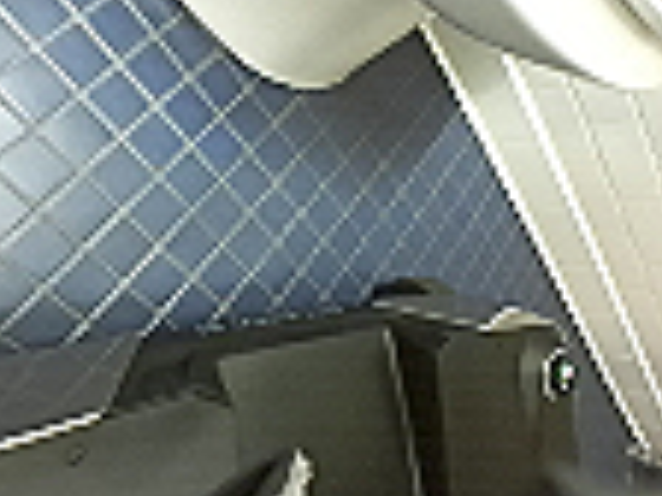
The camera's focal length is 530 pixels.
Depth to the floor seen at (62, 168), please. (in centimetres)
=> Approx. 54.8 centimetres
How much farther into the scene does the spot at pixel (558, 209) lie than the spot at pixel (221, 132)? (in centimetres)
=> Approx. 26.6 centimetres
How far is the spot at pixel (292, 121) from where the picture was taken? (in centimetres)
=> Approx. 69.3 centimetres
What's the straight distance from the floor seen at (62, 168) over to the spot at pixel (203, 463)? (in centimetres)
=> Approx. 35.6 centimetres
